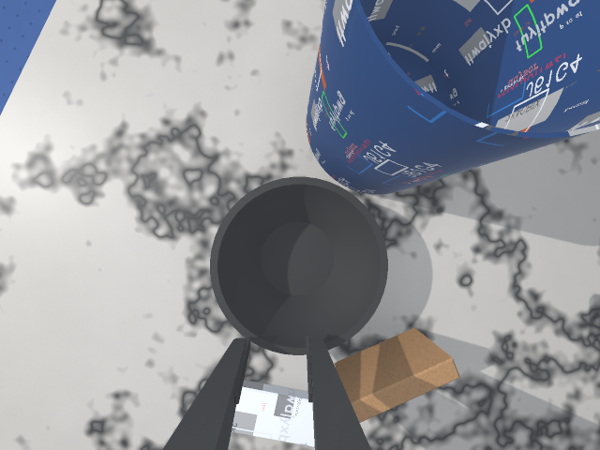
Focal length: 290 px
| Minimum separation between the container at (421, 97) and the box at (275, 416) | 12 cm |
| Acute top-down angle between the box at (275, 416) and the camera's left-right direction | 12° |
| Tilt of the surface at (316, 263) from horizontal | 0° |
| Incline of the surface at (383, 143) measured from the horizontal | 90° |
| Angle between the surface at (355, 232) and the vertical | 28° |
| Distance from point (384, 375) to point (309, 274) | 6 cm |
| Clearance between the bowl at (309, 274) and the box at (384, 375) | 2 cm |
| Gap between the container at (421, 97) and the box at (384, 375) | 8 cm |
